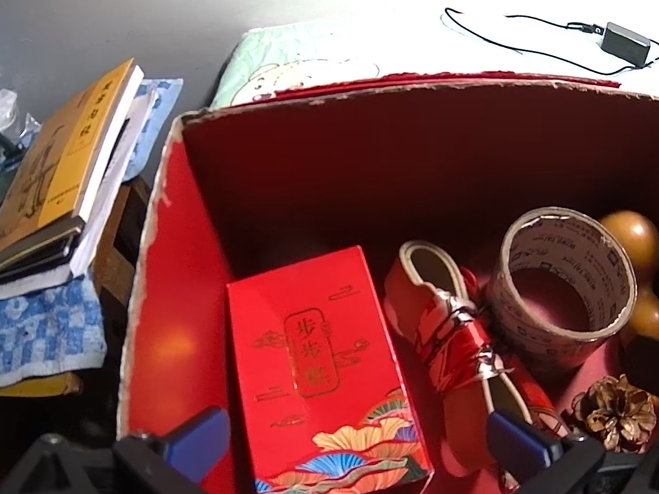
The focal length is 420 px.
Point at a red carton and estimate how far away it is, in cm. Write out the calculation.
Location: (331, 427)
Endpoints: (242, 400), (395, 361)
Span in pixels = √((395 - 242)² + (400 - 361)²) = 158 px
Physical span ≈ 7.8 cm
Distance = focal length · physical span / span in pixels = 420 · 7.8 / 158 = 20.7 cm
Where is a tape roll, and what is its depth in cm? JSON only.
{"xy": [562, 242], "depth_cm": 24.1}
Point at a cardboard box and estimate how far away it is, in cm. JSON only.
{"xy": [256, 189], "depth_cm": 21.6}
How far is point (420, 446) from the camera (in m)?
0.183
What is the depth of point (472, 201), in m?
0.247
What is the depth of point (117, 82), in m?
0.369
